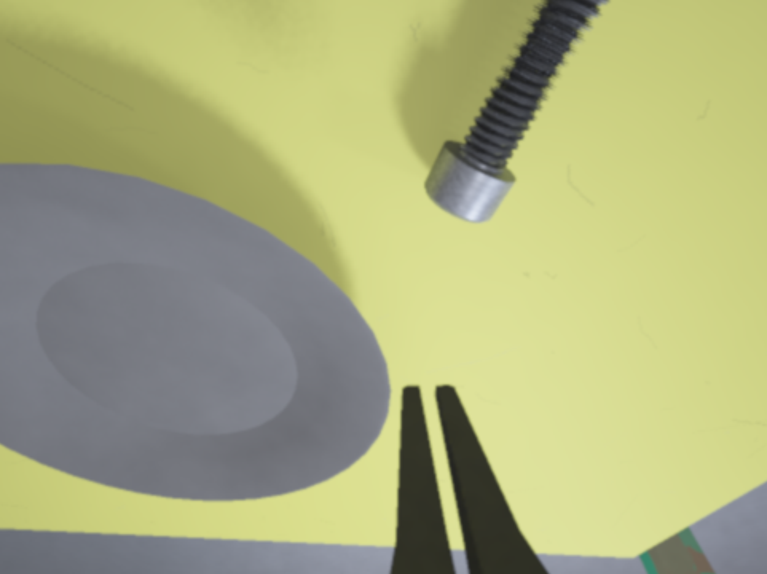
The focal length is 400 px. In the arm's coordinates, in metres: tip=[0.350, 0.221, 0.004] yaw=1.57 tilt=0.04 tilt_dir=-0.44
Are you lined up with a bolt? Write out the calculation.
Bolt: pixel (512, 106)
Spot straight below the gripper: (407, 264)
Offset right in the image: about 0.023 m
Offset up in the image: about 0.061 m
Image right, in the arm's axes = (cos(yaw), sin(yaw)) = (cos(1.57), sin(1.57)) = (0.001, 1.000)
Image up, in the arm's axes = (-sin(yaw), cos(yaw)) = (-1.000, 0.001)
Move = offset right * image right + offset up * image up = 0.023 * (0.001, 1.000) + 0.061 * (-1.000, 0.001) = (-0.061, 0.023) m
Target = tip + move = (0.350, 0.221) + (-0.061, 0.023) = (0.289, 0.244) m
Distance to move = sqrt((-0.061)^2 + 0.023^2) = 0.065 m
Lined up (within 0.02 m)? 0.065 >= 0.02, so no
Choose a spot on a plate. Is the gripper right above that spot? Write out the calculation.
Plate: pixel (123, 332)
Spot straight below the gripper: (407, 264)
Offset right in the image: about -0.129 m
Offset up in the image: about -0.031 m
Image right, in the arm's axes = (cos(yaw), sin(yaw)) = (cos(1.57), sin(1.57)) = (0.001, 1.000)
Image up, in the arm's axes = (-sin(yaw), cos(yaw)) = (-1.000, 0.001)
Move = offset right * image right + offset up * image up = -0.129 * (0.001, 1.000) + (-0.031) * (-1.000, 0.001) = (0.031, -0.129) m
Target = tip + move = (0.350, 0.221) + (0.031, -0.129) = (0.381, 0.092) m
Distance to move = sqrt(0.031^2 + (-0.129)^2) = 0.133 m
Lined up (within 0.02 m)? 0.133 >= 0.02, so no
